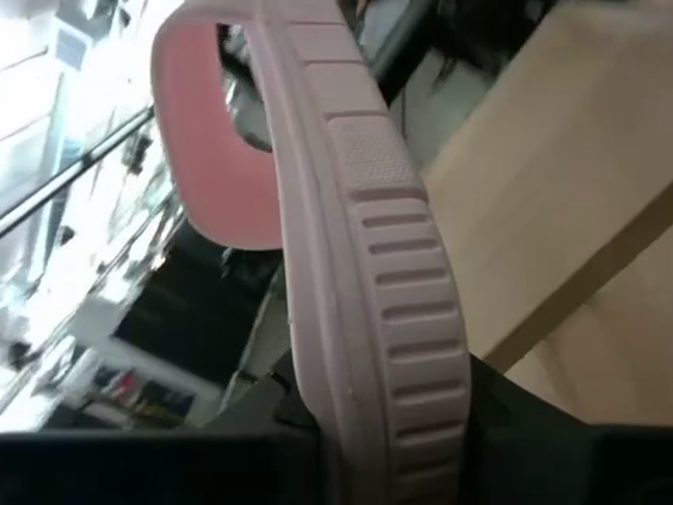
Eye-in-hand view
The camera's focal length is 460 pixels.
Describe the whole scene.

A pale pink, ribbed plastic object with a loop at its far end fills the middle of the view, with dark gripper parts along the bottom edge. Light wooden surfaces are on the right. The tilted, blurry background on the left shows a bright, cluttered indoor space with a large dark panel.

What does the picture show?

A close-up of a pale pink plastic object with ridges and a loop, at a gripper in a blurry, cluttered room.

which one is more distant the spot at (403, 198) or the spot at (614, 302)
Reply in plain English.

The spot at (614, 302) is further.

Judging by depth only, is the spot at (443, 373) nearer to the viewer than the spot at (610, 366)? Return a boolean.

true

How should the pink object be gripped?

Close the gripper on its ribbed section firmly enough to stop it slipping.

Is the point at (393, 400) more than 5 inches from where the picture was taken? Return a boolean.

false

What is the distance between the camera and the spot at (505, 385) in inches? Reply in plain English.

About 2.8 inches from the camera.

